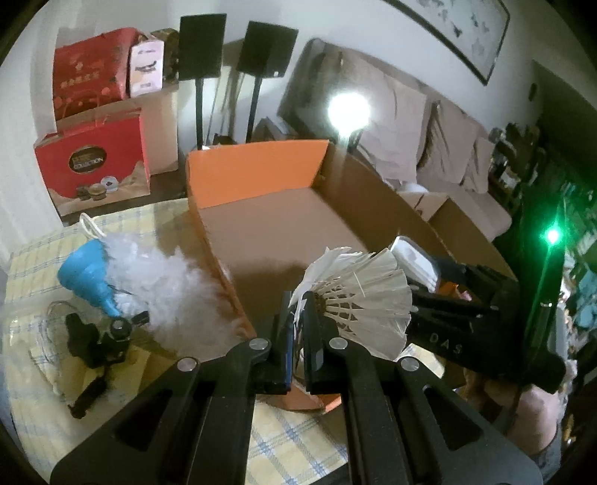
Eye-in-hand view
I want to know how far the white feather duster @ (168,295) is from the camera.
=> The depth of the white feather duster @ (168,295) is 6.3 inches.
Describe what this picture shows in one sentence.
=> A black gripper holds a white shuttlecock by an open cardboard box on a table with a checked cloth, with a fluffy white duster to the left and a sofa in the background.
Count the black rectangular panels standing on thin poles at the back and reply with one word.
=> Two
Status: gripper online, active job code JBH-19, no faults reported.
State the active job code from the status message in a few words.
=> The code is JBH-19.
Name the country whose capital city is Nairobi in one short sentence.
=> Nairobi is the capital of Kenya.
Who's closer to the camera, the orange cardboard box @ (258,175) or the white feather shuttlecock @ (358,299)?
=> Checking the orange cardboard box @ (258,175) against the white feather shuttlecock @ (358,299), the one with less depth is the white feather shuttlecock.
